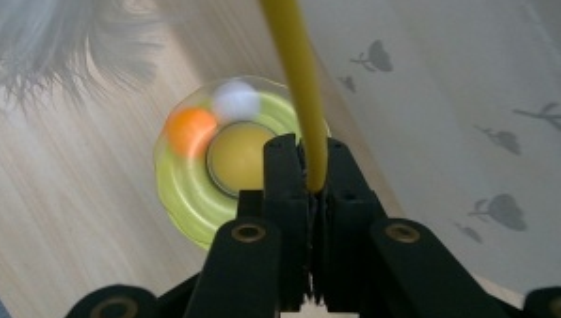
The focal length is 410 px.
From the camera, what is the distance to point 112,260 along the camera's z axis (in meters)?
0.269

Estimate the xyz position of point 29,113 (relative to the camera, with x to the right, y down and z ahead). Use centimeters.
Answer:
(-16.4, -2.9, 25.9)

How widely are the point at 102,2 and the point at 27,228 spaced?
0.157 metres

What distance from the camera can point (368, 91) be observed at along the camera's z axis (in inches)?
10.05

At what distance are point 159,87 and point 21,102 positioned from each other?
88 mm

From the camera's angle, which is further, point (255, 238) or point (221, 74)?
point (221, 74)

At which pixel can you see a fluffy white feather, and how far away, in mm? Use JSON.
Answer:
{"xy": [10, 2], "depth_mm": 254}

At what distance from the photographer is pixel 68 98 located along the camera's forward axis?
0.264 m

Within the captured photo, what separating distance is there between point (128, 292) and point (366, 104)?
0.227m

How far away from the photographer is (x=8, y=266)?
0.840ft

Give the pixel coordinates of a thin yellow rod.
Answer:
[283,31]

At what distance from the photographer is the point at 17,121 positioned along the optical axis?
10.14 inches

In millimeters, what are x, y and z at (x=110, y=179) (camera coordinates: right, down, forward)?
(-113, 14, 269)

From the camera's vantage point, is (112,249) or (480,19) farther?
(112,249)

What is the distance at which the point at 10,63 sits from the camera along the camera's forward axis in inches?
10.10

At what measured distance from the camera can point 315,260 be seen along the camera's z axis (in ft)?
0.295

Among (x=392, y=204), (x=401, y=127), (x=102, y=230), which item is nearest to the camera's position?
(x=401, y=127)

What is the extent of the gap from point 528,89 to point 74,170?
0.836ft

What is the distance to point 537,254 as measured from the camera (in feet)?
0.636
